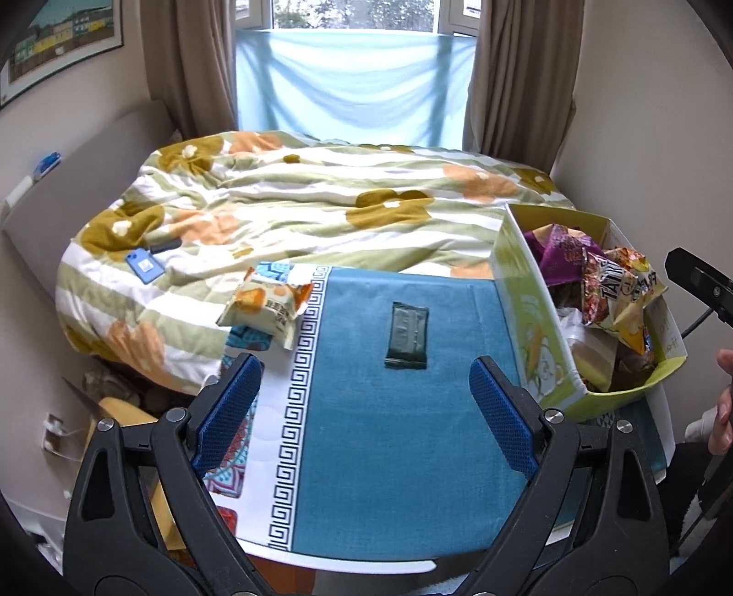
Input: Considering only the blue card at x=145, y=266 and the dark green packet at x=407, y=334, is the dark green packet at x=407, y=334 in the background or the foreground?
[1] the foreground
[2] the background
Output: [1]
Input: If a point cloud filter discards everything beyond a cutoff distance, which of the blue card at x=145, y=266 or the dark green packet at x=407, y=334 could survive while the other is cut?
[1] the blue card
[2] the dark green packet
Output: [2]
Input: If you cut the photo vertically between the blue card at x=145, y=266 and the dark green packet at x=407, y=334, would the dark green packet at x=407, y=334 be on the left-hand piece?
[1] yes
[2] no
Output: [2]
